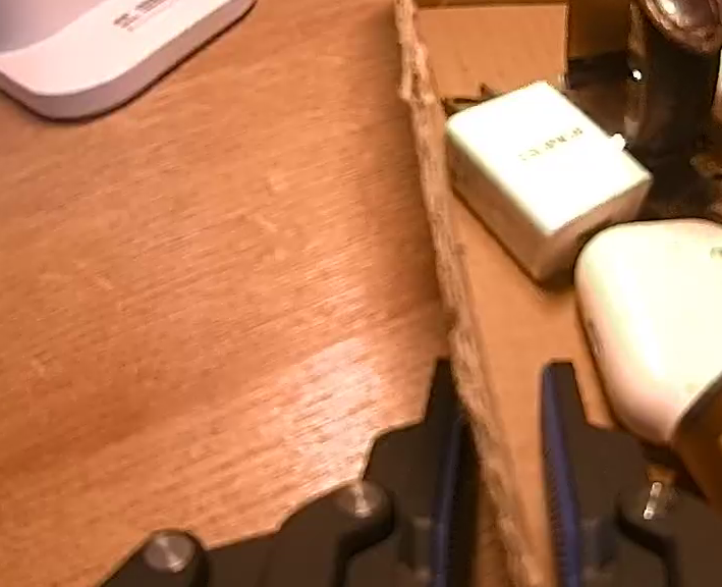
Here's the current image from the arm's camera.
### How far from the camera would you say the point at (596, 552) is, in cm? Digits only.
7.2

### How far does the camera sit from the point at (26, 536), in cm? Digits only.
11.8

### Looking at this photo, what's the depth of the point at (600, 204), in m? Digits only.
0.133

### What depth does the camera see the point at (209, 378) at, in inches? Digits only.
5.5

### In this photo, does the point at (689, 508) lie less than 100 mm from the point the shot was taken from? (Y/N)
Y

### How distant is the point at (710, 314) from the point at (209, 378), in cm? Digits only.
11.0

